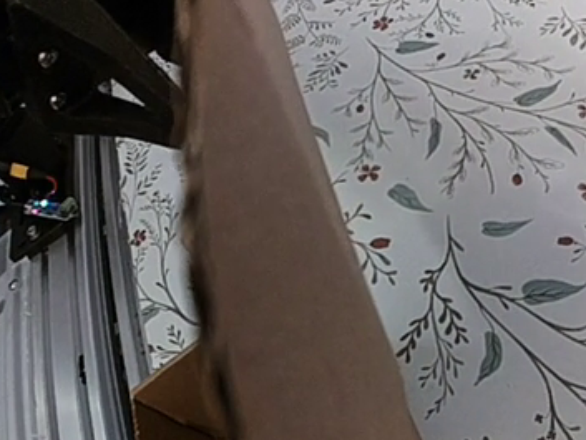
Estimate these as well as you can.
**Question:** Depth to the point at (439, 163), please. [cm] Digits only.
**Answer:** 32.8

**Question:** What depth does the camera see the point at (357, 238) at in cm? Digits only.
**Answer:** 32.0

**Question:** please estimate depth for the point at (126, 110)
[cm] Digits only.
**Answer:** 19.2

**Question:** Is the camera more than 83 centimeters away from the point at (12, 357)?
**Answer:** no

**Question:** How far apart are the point at (439, 163) and the point at (131, 351) in real space, point to point in cm? Digits only.
**Answer:** 22.1

**Question:** How far back from the lens is the point at (561, 53) in cm? Digits only.
**Answer:** 34.4

**Question:** How far away does the point at (131, 351) sit from the point where this was shot in cm? Digits only.
**Answer:** 34.1

